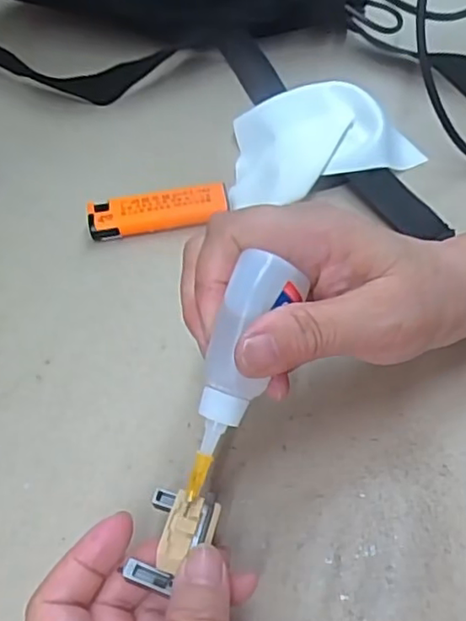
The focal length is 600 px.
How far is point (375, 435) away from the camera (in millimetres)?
265

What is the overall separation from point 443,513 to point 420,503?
11 mm

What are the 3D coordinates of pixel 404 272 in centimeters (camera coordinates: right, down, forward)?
(6.3, -1.2, 21.7)

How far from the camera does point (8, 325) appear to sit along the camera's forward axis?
1.077 ft

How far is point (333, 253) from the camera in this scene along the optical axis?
215 millimetres

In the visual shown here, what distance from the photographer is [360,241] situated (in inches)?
8.49

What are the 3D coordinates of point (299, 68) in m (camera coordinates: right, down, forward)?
(0.050, -0.167, 0.448)

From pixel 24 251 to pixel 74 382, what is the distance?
0.101 metres

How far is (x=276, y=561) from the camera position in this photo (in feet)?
0.772

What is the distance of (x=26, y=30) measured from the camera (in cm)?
49.9

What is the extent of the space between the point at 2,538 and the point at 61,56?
0.382 m

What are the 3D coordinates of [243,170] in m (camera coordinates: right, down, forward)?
(0.008, -0.082, 0.381)

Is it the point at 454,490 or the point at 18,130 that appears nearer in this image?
the point at 454,490

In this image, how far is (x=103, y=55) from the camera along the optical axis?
0.488 metres

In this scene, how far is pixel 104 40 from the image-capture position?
482mm

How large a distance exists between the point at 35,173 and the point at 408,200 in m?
0.233

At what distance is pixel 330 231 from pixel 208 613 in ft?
0.441

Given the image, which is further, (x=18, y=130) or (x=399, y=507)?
(x=18, y=130)

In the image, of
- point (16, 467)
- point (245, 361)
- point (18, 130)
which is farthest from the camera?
point (18, 130)

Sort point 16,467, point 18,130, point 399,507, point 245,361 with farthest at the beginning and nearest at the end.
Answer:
point 18,130 → point 16,467 → point 399,507 → point 245,361

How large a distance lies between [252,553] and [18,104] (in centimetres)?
36.1

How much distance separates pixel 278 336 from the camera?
0.660ft
